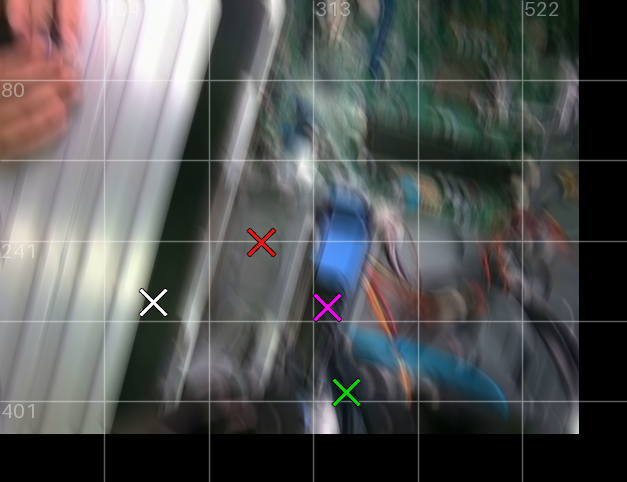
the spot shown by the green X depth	11 cm.
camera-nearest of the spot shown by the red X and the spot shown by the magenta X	The spot shown by the magenta X.
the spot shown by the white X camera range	16 cm.
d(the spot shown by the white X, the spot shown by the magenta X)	8 cm.
